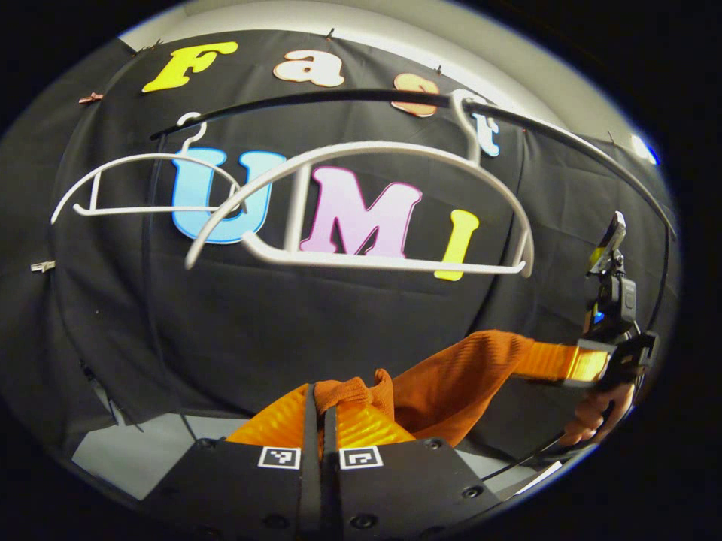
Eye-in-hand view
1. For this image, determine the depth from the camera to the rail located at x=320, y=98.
181 mm
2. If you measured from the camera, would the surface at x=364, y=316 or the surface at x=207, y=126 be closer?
the surface at x=207, y=126
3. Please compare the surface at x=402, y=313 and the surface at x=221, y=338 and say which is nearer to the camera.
the surface at x=221, y=338
